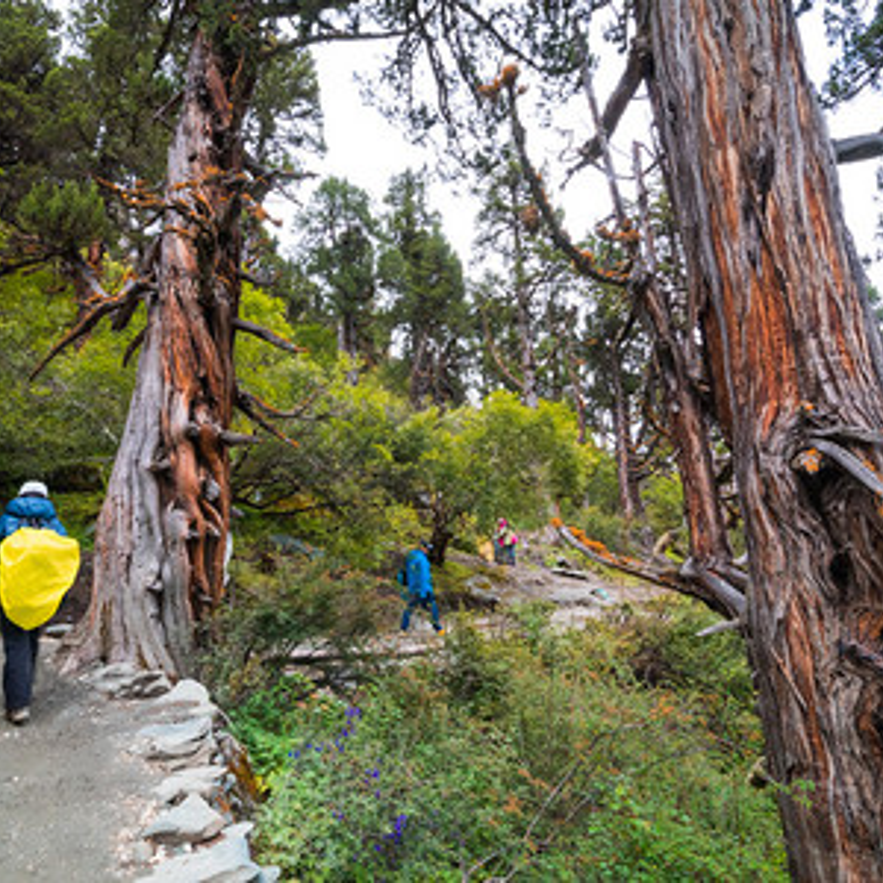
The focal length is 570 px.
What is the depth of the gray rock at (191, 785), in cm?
271.5
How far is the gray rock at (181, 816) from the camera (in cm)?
235.4
